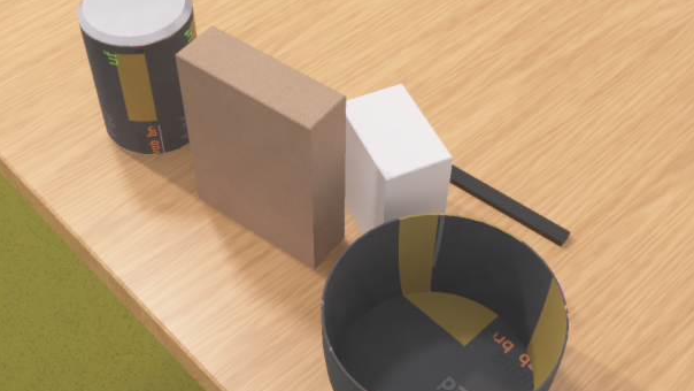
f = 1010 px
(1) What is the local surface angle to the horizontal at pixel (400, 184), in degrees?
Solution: 90
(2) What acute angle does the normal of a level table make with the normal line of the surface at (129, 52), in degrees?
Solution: 89
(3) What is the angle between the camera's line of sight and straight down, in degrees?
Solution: 40
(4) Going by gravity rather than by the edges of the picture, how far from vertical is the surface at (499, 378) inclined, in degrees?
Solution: 90
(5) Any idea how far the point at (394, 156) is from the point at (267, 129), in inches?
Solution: 3
